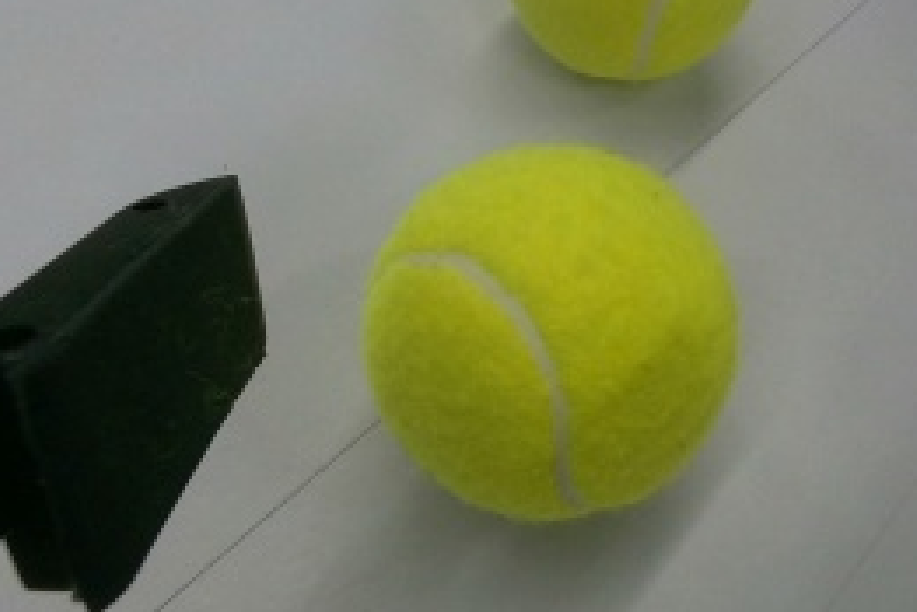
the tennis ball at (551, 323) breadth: 5.9cm.
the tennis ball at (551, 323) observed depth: 10.8cm.
